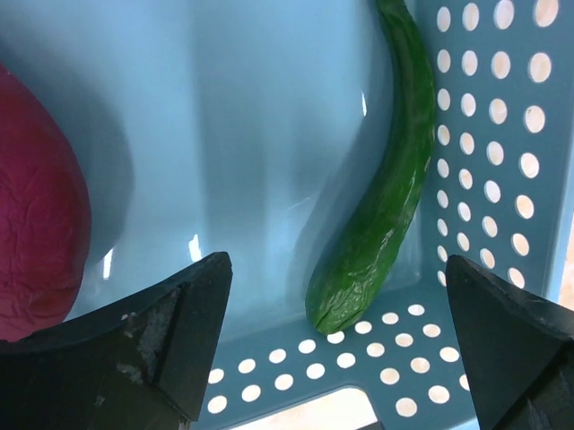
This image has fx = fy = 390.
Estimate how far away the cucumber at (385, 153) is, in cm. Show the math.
Actual size ≈ 13.6 cm
Edges: (344, 329), (416, 25)
Size in pixels = √((416 - 344)² + (329 - 25)²) = 312 px
Distance = focal length × actual size / size in pixels = 390 × 13.6 / 312 = 17.0 cm
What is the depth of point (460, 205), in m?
0.17
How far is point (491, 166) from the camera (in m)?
0.14
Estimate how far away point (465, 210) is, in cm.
16.4
